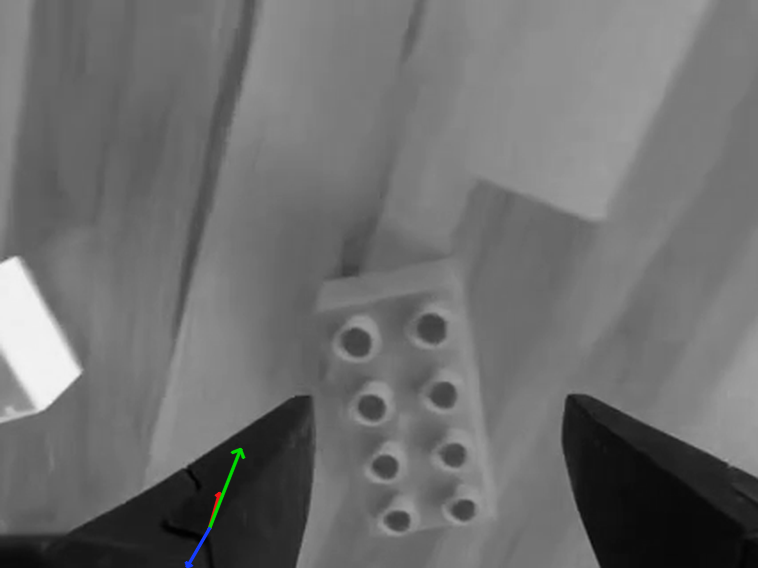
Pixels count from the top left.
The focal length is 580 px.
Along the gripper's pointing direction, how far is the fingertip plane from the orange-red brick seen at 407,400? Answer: approximately 1.1 centimeters
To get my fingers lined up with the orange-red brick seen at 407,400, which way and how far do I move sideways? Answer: 0.7 centimeters left
